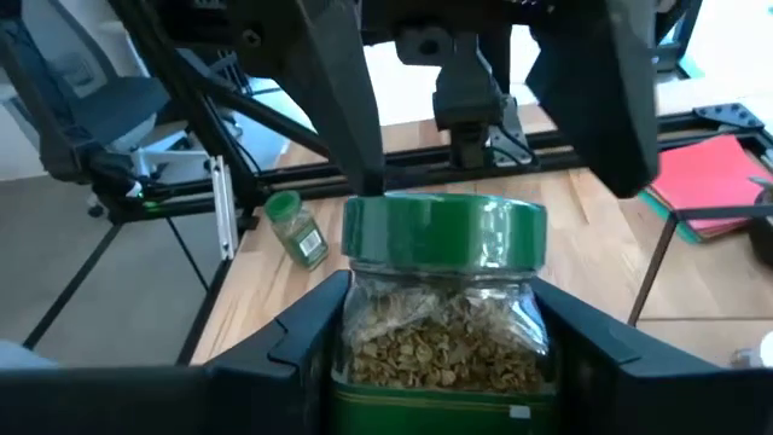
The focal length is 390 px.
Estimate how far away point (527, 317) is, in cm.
7.3
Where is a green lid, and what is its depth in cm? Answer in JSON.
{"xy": [452, 231], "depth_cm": 6.9}
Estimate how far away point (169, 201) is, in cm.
69.4
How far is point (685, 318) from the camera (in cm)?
34.9
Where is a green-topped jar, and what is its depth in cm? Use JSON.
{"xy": [443, 352], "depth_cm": 6.9}
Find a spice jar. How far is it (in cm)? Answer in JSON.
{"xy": [294, 225], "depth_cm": 47.1}
